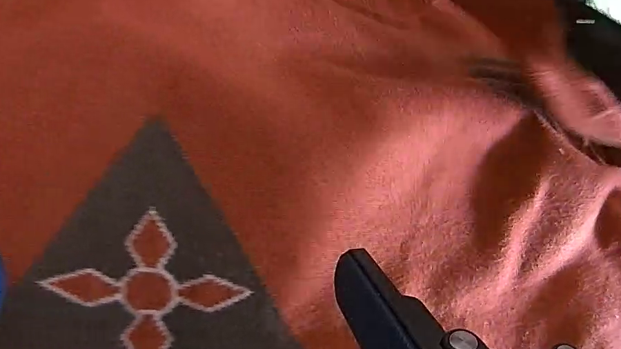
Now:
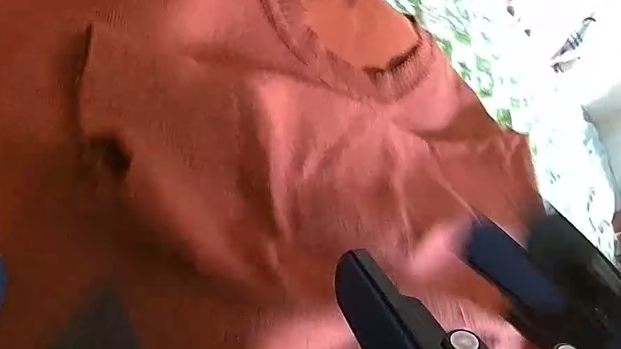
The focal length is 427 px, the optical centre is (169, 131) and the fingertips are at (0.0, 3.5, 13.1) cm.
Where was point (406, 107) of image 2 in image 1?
[427, 17]
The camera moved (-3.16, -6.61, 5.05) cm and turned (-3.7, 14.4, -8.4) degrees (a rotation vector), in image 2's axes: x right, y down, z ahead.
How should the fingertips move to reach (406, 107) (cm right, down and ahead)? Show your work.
Same point in image 1: (427, 17)
Lens distortion: too large to triangulate
Depth by eye ≈ 28.5 cm
Right of the camera ≈ 17.8 cm
Down from the camera ≈ -1.8 cm
From the fingertips = (right, down, depth) - fingertips = (17.8, -1.8, 28.5) - (0.0, 3.5, 13.1) = (17.8, -5.3, 15.4) cm
Would the fingertips close on that exact spot? no
